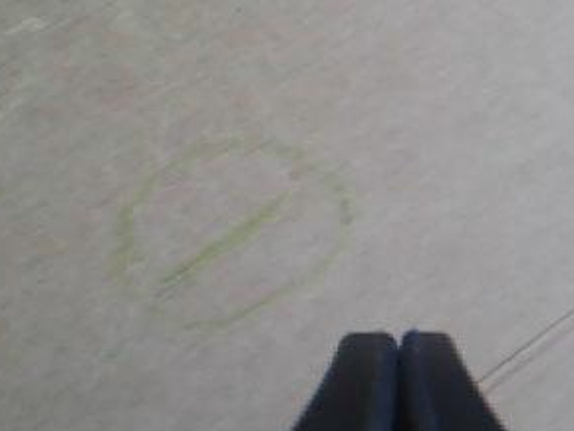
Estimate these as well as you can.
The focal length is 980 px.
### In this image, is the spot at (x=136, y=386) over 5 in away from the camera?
yes

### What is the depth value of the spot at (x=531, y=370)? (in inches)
9.7

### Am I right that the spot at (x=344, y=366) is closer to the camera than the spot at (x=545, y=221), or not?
yes

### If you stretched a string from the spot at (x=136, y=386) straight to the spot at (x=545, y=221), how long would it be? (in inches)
4.6

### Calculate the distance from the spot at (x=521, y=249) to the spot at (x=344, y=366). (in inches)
6.5

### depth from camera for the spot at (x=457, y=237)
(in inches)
10.5

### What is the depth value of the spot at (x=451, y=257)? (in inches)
10.4

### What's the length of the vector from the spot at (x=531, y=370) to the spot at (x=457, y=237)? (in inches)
1.6

